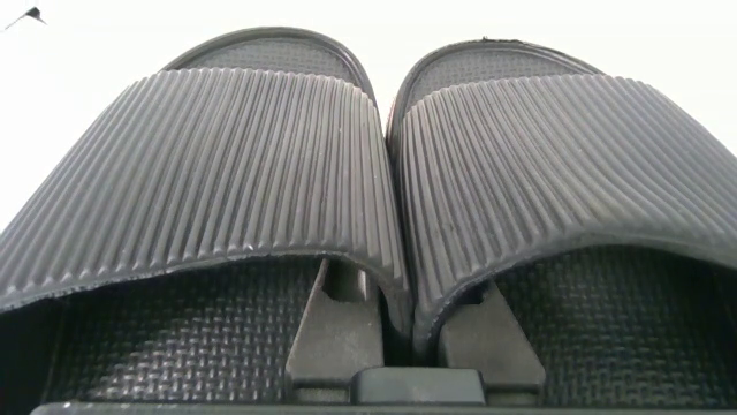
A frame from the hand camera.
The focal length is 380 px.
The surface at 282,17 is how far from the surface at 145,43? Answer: 14.3 cm
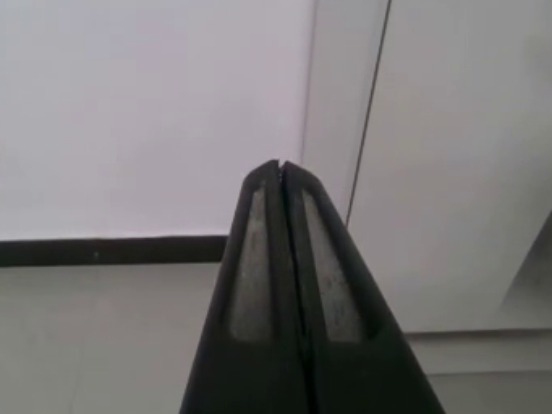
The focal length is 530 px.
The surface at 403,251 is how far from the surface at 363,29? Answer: 24.4 cm
